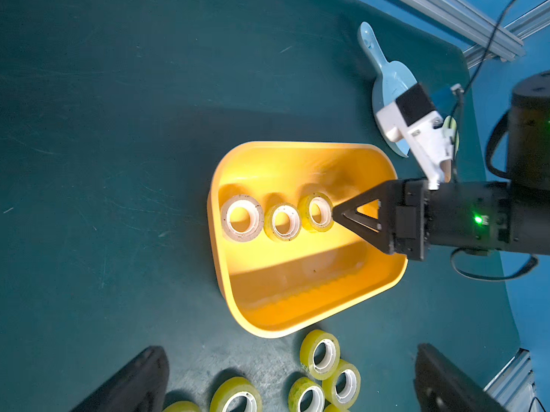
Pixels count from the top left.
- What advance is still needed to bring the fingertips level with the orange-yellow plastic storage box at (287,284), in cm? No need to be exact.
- 16 centimetres
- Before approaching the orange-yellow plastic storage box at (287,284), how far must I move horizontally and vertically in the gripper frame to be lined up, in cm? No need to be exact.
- left 1 centimetre; down 13 centimetres
